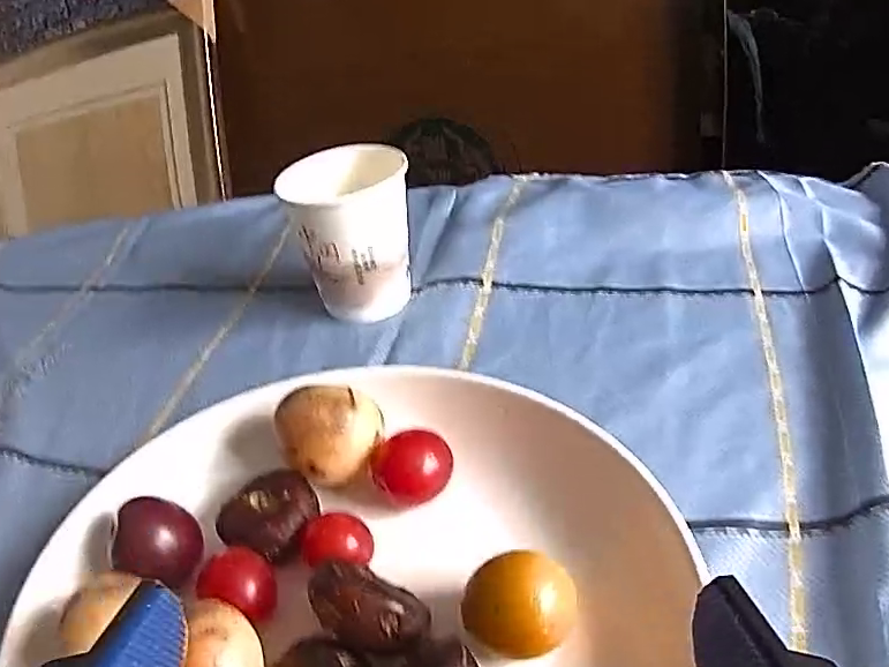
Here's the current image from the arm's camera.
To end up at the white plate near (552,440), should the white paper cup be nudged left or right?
Right

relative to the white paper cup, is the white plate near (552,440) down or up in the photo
Down

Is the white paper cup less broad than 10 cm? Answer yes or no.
Yes

